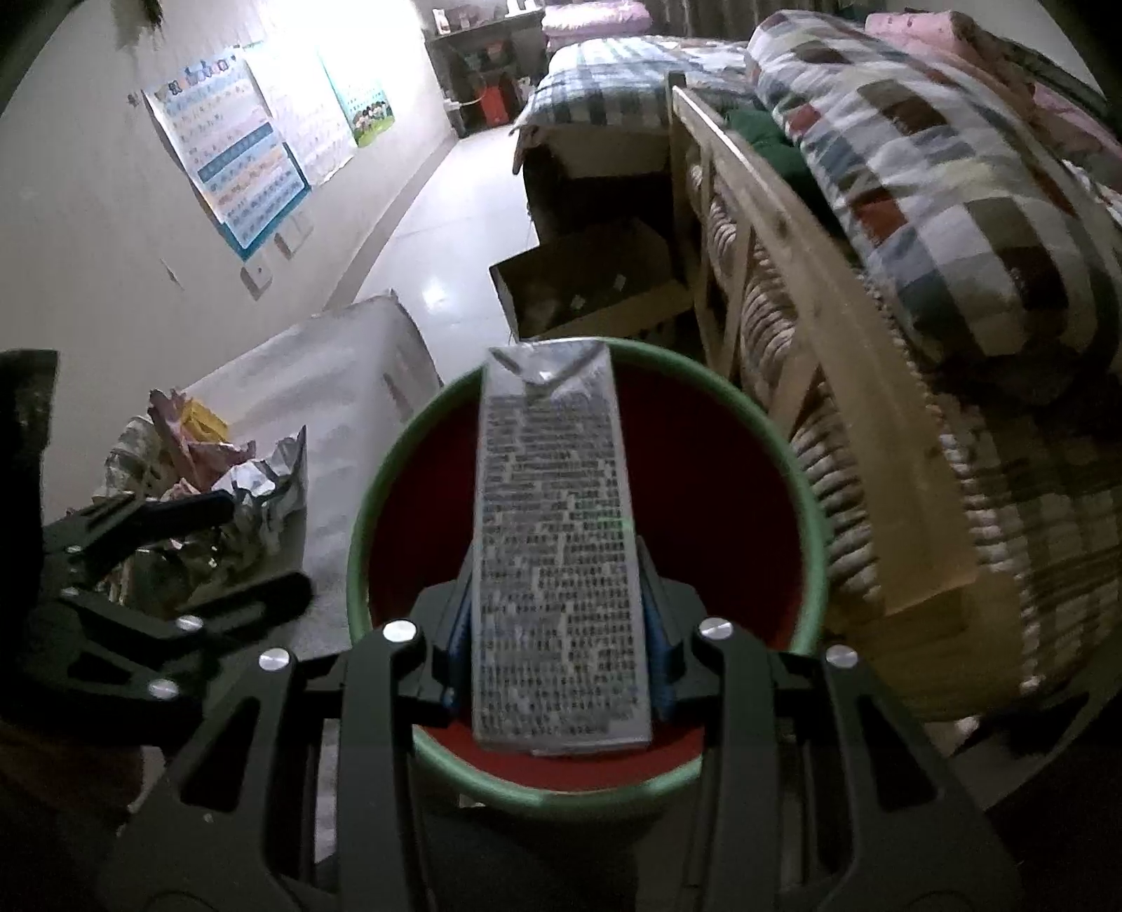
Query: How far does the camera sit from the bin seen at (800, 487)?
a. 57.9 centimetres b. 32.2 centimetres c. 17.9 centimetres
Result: c. 17.9 centimetres
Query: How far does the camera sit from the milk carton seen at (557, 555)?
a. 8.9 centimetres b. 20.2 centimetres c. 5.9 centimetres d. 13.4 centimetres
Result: a. 8.9 centimetres
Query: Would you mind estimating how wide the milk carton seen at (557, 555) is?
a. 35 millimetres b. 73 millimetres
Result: a. 35 millimetres
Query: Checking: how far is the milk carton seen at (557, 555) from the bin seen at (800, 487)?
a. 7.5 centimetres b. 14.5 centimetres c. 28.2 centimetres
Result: b. 14.5 centimetres
